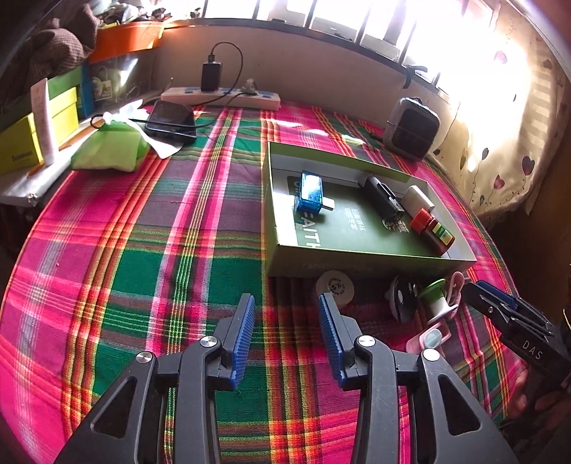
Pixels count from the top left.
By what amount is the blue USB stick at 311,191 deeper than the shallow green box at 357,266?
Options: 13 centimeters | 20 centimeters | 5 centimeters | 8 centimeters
5 centimeters
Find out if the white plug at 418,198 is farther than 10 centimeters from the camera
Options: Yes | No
Yes
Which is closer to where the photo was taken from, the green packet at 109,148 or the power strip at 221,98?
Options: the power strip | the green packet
the green packet
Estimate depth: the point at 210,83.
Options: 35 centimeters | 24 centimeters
35 centimeters
